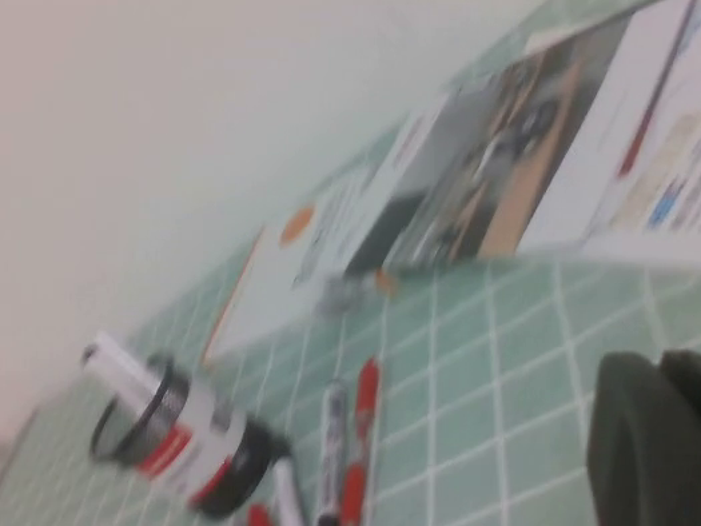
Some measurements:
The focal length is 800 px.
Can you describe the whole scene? A blurry, tilted view shows a green surface marked with a pale grid. A dark cup-like container with red and white on it lies at the lower left near some slender pen-like items, and flat printed sheets or cards are lined up towards the back. A plain pale wall rises behind them, and a dark gripper part shows at the right edge.
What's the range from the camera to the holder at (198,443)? Around 55.7 centimetres.
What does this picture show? It shows a blurry view of a green gridded surface with pen-like items, a dark cup-like container and several printed sheets or cards against a pale wall.
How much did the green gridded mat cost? The photo can't tell us that.
